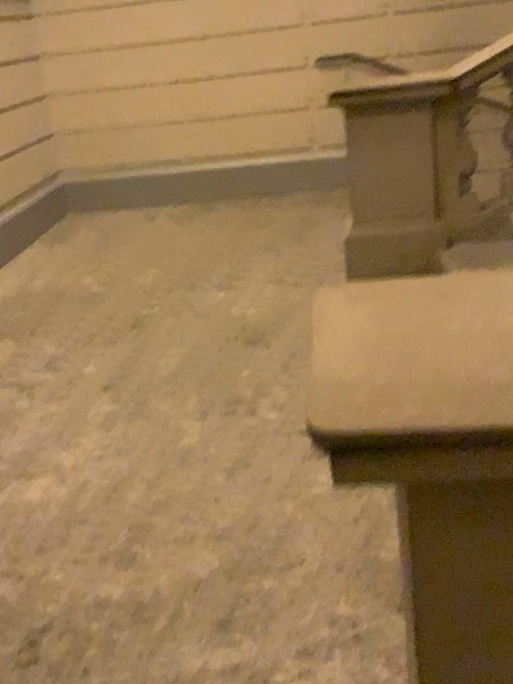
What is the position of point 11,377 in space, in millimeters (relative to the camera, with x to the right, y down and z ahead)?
(-1017, 150, 3712)

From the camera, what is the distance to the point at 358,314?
116 cm

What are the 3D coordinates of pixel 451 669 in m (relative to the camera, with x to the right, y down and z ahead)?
(0.23, 0.38, 1.11)

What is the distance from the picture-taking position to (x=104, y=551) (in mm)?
2468

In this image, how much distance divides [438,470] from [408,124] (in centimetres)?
349

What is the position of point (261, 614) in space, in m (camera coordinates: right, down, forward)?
(0.01, 0.63, 2.16)

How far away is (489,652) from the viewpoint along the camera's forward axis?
1.10 metres

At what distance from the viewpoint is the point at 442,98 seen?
14.0 feet

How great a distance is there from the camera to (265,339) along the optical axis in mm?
3819

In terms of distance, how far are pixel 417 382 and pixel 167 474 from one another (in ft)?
6.37

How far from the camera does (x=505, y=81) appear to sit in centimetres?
421

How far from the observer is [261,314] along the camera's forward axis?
4.11 m

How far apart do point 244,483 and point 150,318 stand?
164cm

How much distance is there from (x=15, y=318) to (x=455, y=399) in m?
3.77

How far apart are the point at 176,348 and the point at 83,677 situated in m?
1.94

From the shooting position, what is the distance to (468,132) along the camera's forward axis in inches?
171

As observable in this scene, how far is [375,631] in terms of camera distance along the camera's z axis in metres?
2.03
